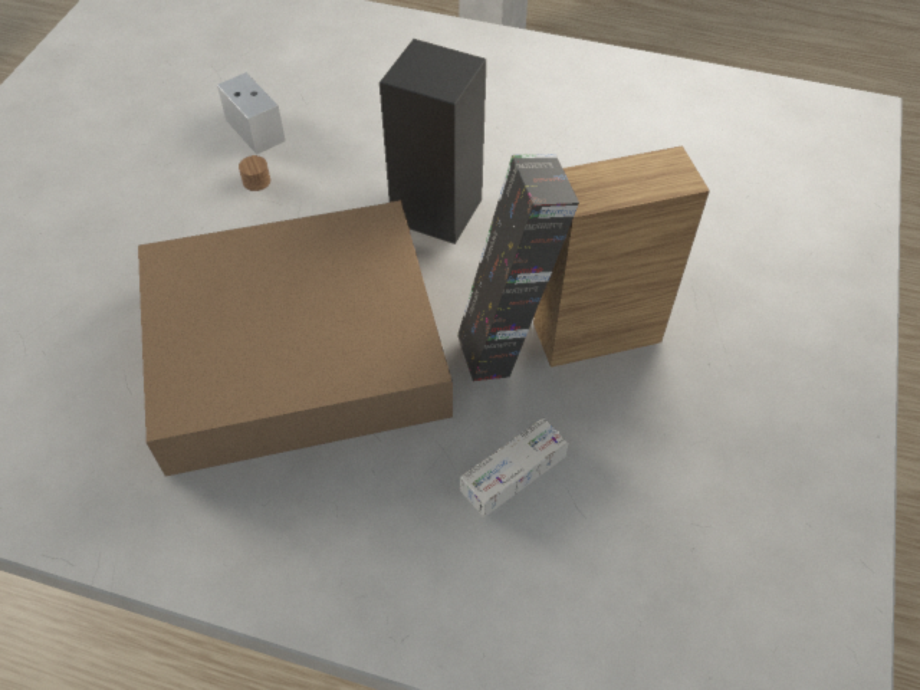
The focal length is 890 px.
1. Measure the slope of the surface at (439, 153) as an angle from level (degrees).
90
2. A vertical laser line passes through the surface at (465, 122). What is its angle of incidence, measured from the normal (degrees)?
90
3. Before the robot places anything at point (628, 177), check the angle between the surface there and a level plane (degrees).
0
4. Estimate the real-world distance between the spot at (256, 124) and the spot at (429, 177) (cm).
20.4
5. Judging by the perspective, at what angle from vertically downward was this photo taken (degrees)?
36
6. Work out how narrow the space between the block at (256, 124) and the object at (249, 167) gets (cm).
2.4
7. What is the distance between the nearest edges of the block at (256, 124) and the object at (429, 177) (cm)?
14.4
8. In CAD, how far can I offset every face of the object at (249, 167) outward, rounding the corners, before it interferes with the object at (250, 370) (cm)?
9.4
